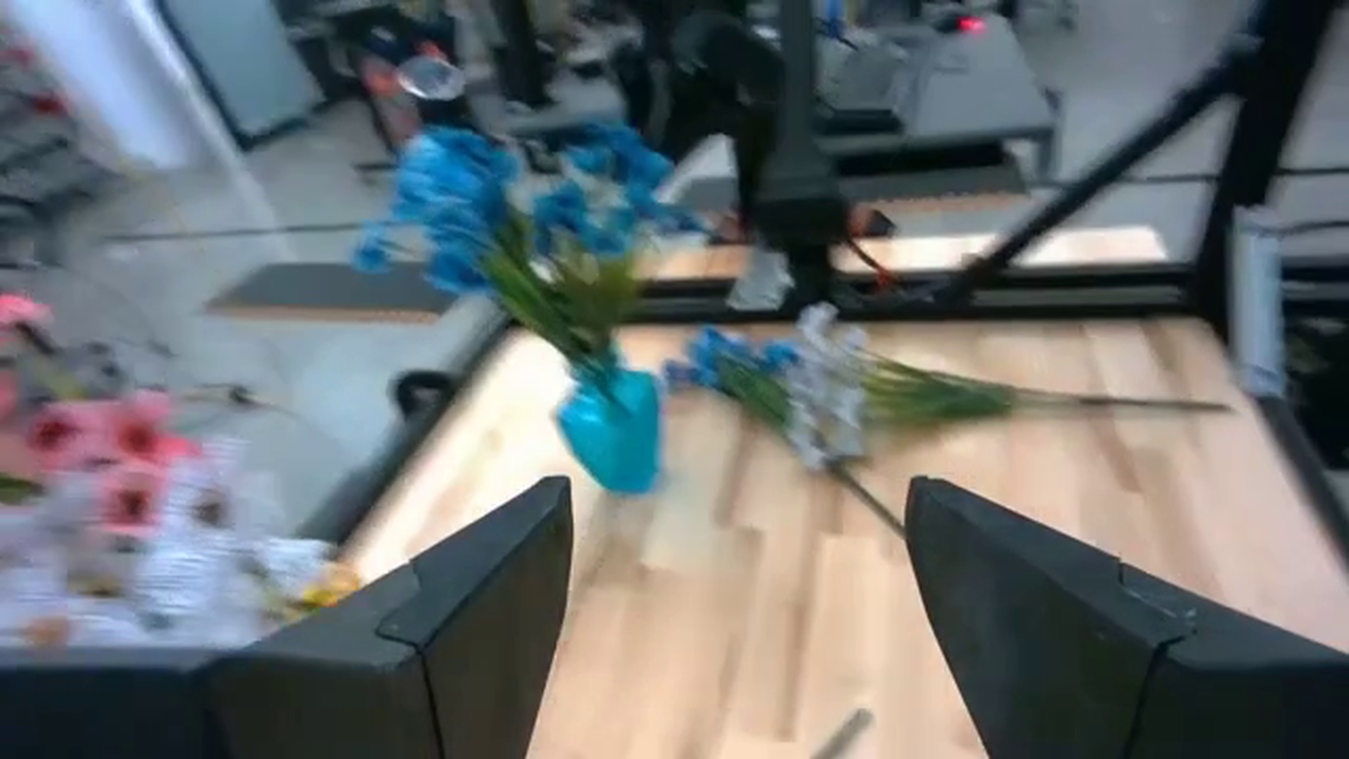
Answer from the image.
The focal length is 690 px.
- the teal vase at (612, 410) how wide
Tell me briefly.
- The estimated width of the teal vase at (612, 410) is 0.08 metres.
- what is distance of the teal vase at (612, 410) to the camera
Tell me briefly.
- From the viewpoint of this photo, the teal vase at (612, 410) is 0.54 metres away.
